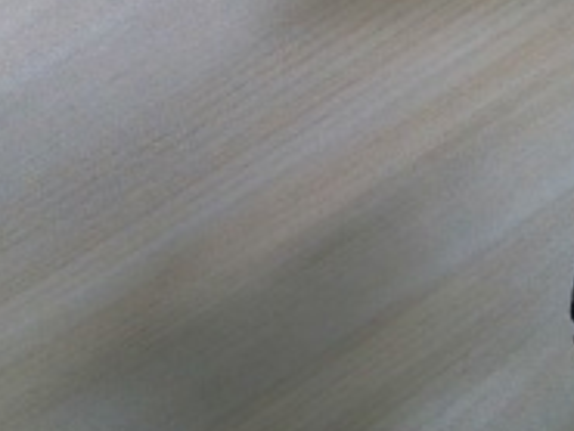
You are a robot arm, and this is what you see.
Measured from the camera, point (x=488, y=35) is 14 centimetres away.
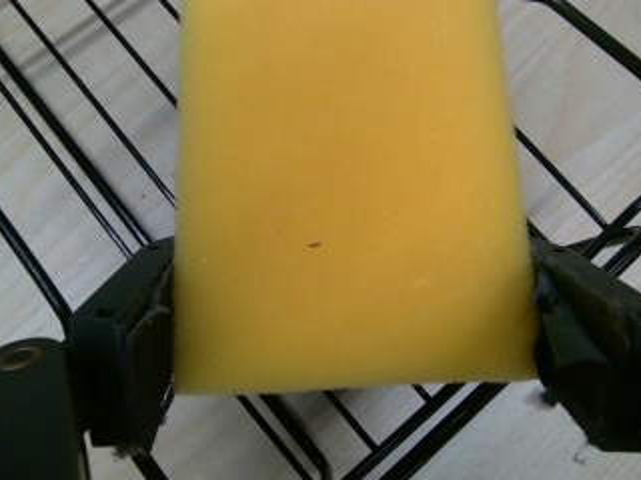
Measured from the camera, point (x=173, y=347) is 8 centimetres away.
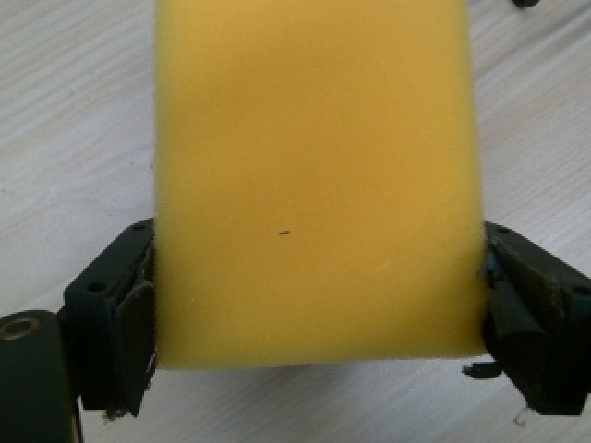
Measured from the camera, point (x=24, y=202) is 15 centimetres away.
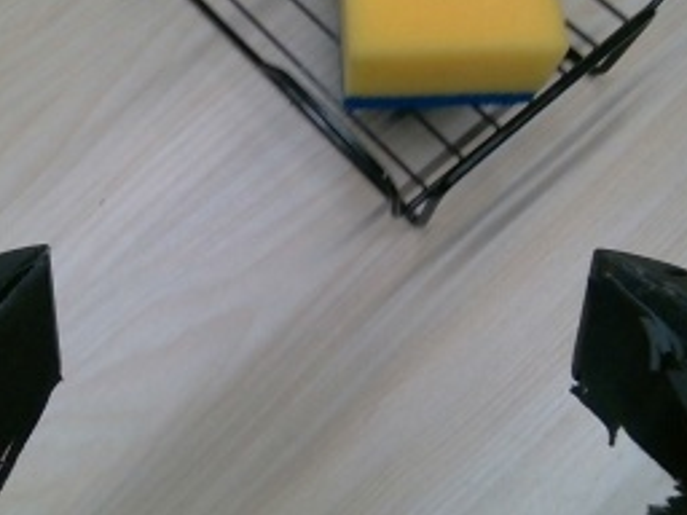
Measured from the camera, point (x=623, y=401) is 9 centimetres away.
